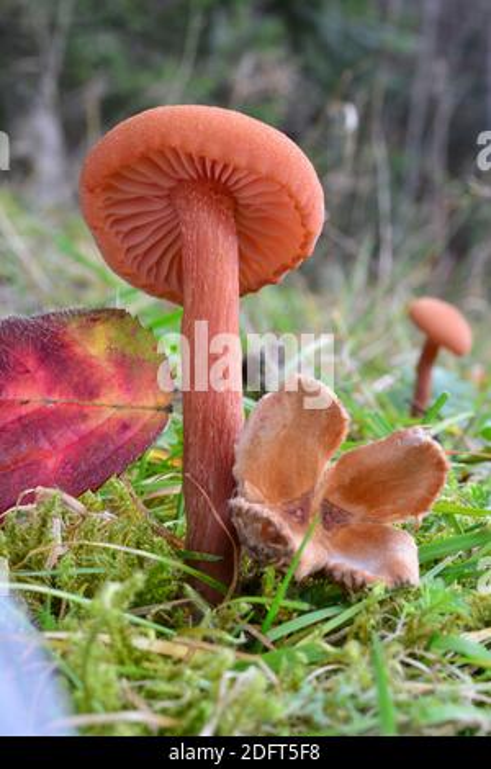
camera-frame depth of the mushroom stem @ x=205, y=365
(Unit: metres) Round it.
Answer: The depth is 0.18 m.
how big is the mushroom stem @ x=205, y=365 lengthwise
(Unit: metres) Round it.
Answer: close to 0.06 m
